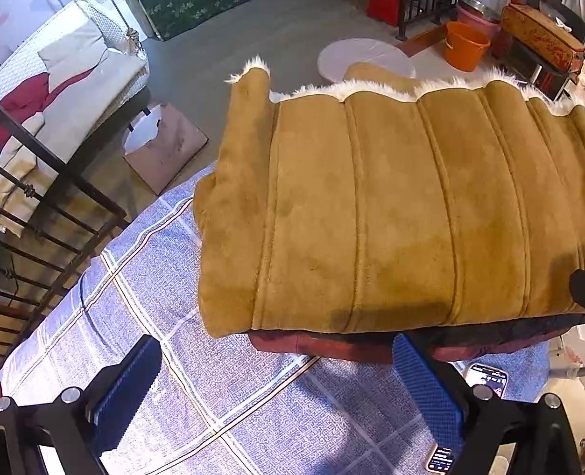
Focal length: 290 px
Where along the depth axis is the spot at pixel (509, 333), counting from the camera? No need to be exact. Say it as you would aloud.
twenty-two centimetres

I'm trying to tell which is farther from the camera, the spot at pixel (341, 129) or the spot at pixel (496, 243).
the spot at pixel (341, 129)

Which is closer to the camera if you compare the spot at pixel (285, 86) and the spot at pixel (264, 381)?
the spot at pixel (264, 381)

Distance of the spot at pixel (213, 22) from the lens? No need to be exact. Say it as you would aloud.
one hundred fifty-eight centimetres

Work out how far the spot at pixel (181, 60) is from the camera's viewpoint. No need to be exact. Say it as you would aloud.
one hundred forty-two centimetres

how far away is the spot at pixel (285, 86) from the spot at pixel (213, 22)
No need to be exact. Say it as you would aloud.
one hundred nine centimetres

